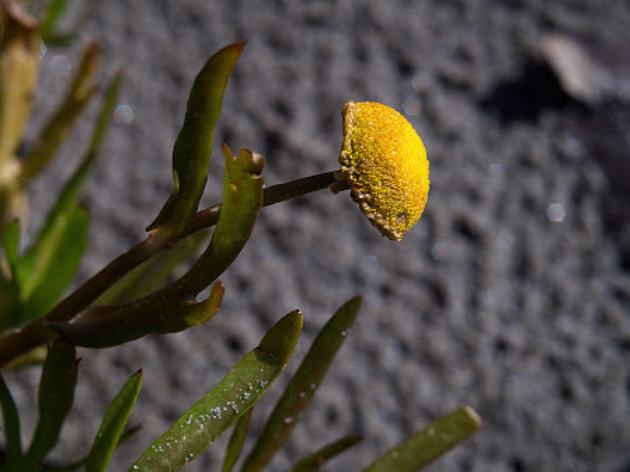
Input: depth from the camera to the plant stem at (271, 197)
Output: 6.9 centimeters or so.
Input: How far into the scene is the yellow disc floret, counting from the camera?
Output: Roughly 6.7 centimeters.
